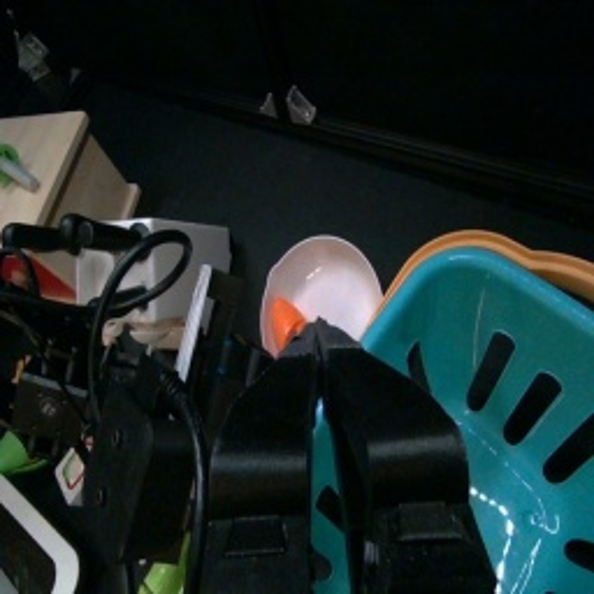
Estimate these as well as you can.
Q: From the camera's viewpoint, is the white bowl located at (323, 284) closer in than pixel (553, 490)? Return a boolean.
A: False
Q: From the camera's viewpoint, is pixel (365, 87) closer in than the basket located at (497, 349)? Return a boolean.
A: False
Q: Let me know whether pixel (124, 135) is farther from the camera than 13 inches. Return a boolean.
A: True
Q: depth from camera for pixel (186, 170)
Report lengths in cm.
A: 51.8 centimeters.
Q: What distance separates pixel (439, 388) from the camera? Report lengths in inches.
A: 11.8 inches.
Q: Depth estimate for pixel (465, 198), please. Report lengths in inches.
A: 14.8 inches.
